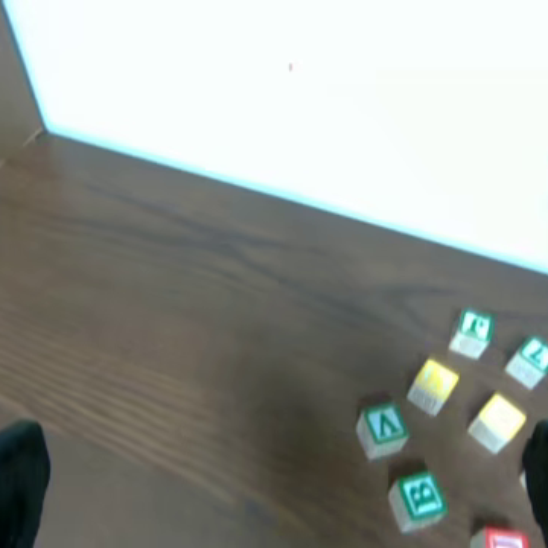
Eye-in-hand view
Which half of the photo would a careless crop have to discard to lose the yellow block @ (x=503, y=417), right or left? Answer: Right.
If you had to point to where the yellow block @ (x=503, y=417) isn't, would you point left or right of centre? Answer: Left.
